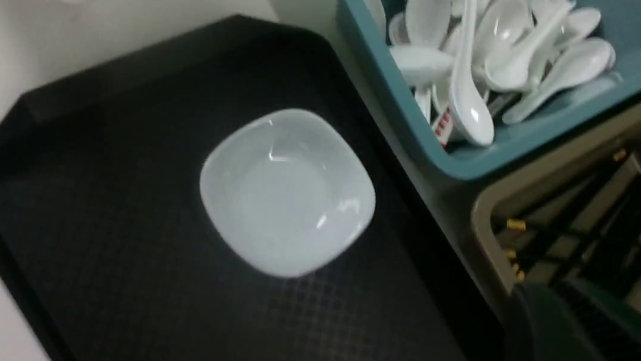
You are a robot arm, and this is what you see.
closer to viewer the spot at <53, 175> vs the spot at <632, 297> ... spot at <53, 175>
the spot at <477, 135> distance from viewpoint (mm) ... 433
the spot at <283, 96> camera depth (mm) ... 463
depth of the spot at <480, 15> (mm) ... 461
